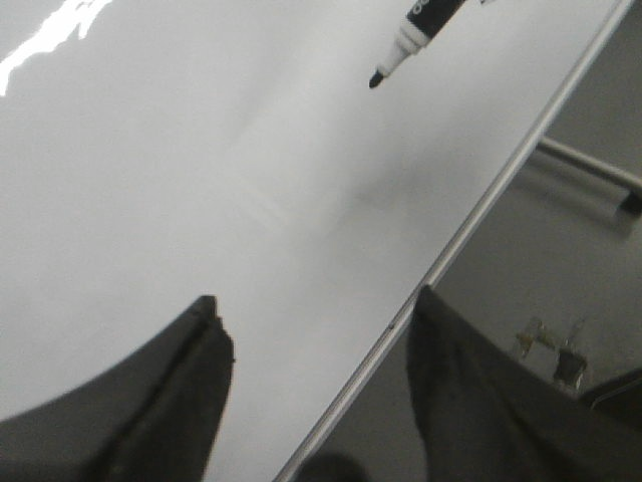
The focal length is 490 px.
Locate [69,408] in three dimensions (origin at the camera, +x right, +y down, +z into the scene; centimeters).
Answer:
(-3.7, 2.8, 7.3)

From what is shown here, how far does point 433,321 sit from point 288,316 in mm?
265

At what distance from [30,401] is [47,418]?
25.5 cm

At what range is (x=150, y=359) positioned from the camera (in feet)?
0.290

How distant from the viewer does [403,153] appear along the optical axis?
1.277ft

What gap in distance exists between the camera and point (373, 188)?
0.381 meters

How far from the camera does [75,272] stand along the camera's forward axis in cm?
28.1

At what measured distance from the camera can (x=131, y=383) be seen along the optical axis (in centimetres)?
8.0

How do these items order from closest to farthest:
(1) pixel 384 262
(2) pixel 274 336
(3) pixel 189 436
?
(3) pixel 189 436 → (2) pixel 274 336 → (1) pixel 384 262

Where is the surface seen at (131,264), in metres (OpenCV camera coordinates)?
(-0.114, 0.027, 0.297)

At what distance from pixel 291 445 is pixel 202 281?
159 mm

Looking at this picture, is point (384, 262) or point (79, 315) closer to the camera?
point (79, 315)

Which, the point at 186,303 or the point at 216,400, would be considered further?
the point at 186,303

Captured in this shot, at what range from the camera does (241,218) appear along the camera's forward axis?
1.080 ft

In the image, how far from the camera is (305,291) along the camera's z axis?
0.366 metres

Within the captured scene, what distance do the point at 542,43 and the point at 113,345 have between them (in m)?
0.419

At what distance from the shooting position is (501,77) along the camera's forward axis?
16.62 inches

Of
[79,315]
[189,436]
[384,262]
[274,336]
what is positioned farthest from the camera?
[384,262]

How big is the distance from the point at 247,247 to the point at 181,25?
0.143 m

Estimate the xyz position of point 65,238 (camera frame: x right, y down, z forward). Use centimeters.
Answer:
(-14.2, 1.1, 27.6)

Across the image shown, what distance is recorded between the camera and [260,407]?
363 mm

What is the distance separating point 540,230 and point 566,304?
0.195 meters

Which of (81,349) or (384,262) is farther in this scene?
(384,262)
